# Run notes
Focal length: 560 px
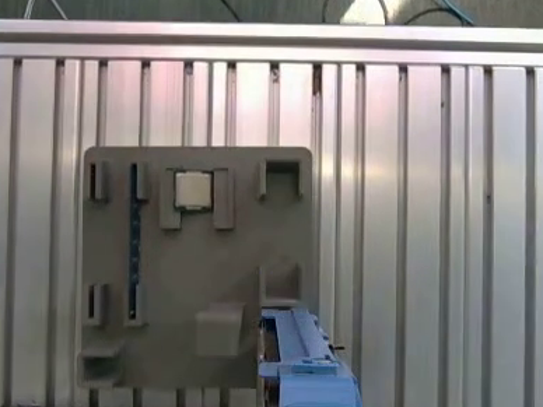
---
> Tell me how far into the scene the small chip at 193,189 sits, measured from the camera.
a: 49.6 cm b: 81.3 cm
a
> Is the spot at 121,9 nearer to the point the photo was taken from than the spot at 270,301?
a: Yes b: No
b
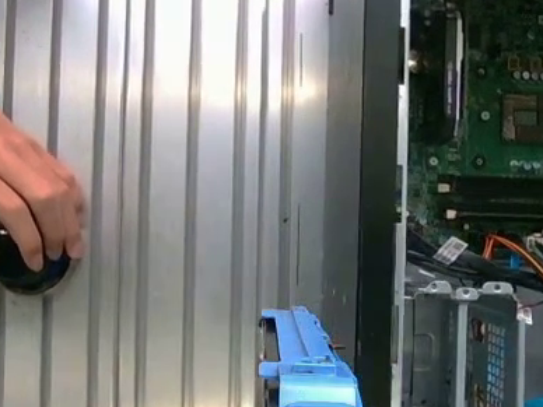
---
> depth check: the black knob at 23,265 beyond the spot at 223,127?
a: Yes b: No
b
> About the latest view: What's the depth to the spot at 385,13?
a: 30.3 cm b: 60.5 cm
a
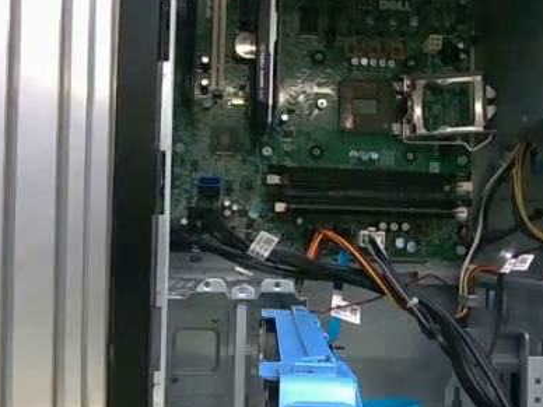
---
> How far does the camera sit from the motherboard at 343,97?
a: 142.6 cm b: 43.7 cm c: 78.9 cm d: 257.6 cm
b
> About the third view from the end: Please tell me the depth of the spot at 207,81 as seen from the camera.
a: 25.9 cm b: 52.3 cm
b
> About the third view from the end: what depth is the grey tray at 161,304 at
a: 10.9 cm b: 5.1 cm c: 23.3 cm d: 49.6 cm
d
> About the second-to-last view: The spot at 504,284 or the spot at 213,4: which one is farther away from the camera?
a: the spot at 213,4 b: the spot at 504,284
a
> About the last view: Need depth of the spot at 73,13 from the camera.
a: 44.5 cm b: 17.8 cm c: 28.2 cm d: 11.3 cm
a
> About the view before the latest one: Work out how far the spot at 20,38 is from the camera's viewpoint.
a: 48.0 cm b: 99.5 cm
a
